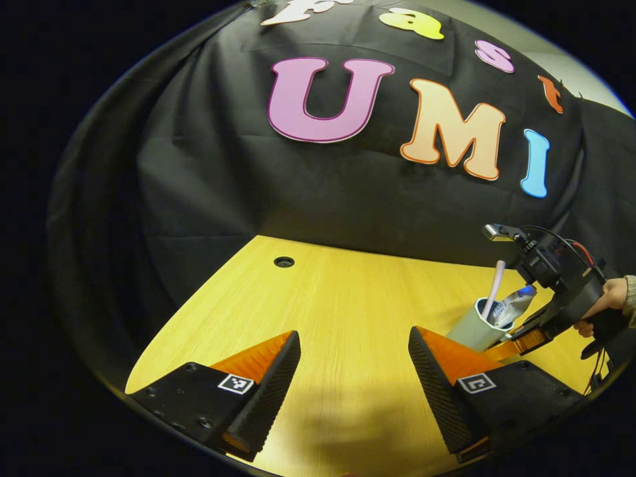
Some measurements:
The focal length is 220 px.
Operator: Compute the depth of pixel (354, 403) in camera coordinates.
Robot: 0.194 m
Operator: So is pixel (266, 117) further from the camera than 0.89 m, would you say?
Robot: no
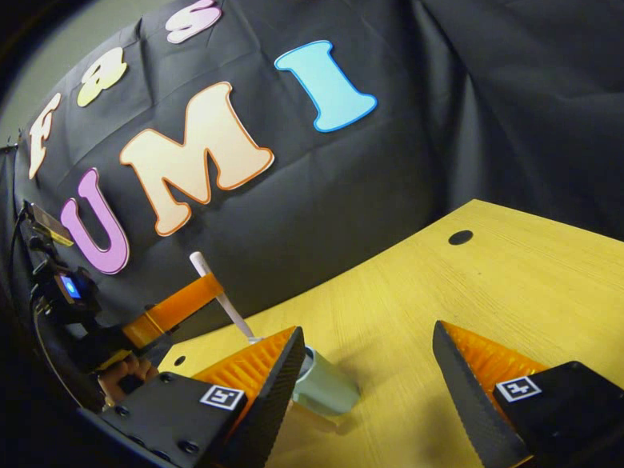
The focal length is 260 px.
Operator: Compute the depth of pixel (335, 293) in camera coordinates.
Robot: 0.567 m
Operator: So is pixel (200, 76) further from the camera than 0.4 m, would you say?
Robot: yes
